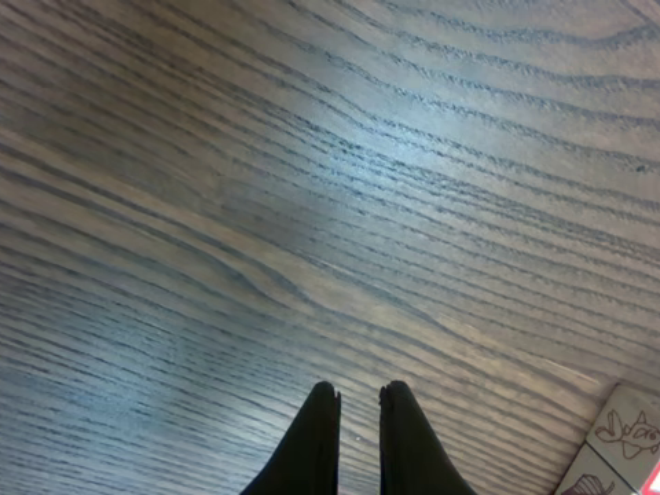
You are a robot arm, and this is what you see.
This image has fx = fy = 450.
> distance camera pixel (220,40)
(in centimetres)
About 12.9 cm.
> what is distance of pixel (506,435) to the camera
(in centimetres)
About 18.1 cm.
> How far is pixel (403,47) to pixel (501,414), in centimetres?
About 14.4 cm.
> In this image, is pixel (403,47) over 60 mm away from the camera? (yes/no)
Yes.
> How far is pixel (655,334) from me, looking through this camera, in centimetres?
About 17.7 cm.
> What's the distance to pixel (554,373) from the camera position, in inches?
About 6.9 in.
